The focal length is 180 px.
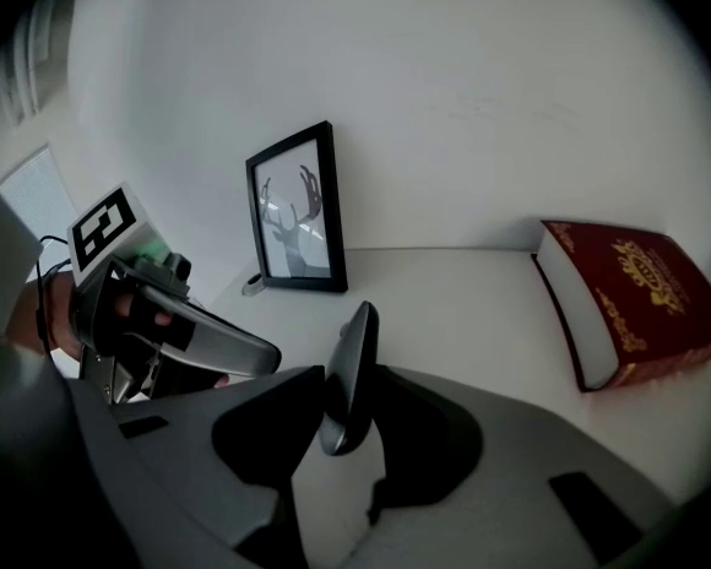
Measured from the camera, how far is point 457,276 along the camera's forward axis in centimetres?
19.6

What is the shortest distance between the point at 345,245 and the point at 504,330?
237 mm

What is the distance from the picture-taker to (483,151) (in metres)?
0.14

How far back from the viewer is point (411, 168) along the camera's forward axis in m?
0.18

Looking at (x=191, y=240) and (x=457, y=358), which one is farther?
(x=191, y=240)

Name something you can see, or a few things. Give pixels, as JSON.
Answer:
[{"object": "mouse", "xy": [356, 342]}]

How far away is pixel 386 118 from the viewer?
151 millimetres

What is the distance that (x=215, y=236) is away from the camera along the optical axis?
408 mm

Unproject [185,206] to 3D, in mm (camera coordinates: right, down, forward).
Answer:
(-459, -208, 367)

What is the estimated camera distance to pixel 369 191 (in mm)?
219

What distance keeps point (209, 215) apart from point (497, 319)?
56.5cm

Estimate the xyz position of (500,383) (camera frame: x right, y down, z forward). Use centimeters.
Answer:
(11.0, 7.5, 11.1)

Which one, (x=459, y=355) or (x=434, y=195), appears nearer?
(x=459, y=355)

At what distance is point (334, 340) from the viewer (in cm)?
18.4

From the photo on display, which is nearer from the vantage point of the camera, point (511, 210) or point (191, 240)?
point (511, 210)

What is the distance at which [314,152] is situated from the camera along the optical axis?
0.602 ft

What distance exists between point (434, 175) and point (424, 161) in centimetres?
2.0

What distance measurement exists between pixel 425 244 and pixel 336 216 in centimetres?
12.9
